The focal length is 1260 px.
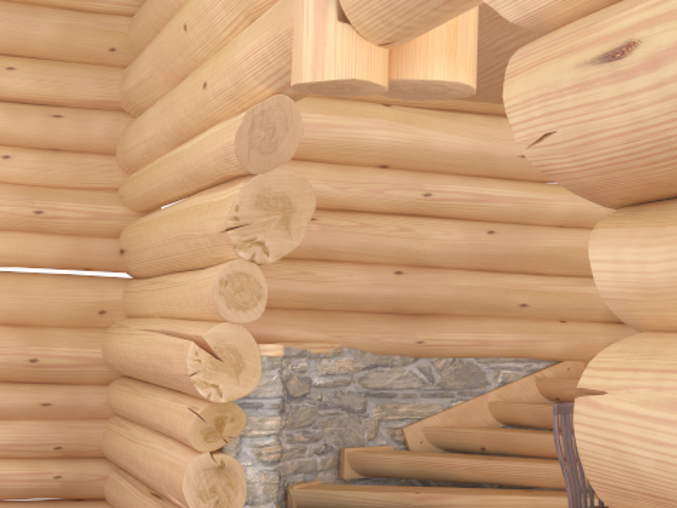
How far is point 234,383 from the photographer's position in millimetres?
7172

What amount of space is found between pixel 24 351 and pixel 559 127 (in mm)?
7334

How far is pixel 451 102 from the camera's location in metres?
9.09

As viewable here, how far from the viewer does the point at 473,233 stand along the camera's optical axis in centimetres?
908

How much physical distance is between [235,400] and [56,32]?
13.1 ft

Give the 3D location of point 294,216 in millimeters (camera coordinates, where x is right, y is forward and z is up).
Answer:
(-242, 6985, 206)

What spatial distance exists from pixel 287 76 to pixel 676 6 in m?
3.44

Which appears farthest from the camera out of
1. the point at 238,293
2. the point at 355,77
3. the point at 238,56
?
the point at 238,293

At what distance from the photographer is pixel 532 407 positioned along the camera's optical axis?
8.91 meters

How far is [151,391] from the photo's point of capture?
862 cm

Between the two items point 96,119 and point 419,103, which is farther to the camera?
point 96,119

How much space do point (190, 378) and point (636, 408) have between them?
4611 mm

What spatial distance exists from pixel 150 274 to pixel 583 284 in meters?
3.25

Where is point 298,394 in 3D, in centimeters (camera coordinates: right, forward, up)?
(-26, 834, -93)

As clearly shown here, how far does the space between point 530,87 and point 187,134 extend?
16.2 feet

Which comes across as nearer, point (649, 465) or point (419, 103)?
point (649, 465)

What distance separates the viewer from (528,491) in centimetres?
835

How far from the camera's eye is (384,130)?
8.80 m

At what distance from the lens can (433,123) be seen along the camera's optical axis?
8967 millimetres

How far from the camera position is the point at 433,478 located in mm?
8573

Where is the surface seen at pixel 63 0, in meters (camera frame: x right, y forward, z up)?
(-2.14, 10.02, 1.96)

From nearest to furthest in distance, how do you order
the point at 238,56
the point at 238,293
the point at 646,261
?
the point at 646,261, the point at 238,56, the point at 238,293

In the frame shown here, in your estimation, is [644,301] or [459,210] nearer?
[644,301]
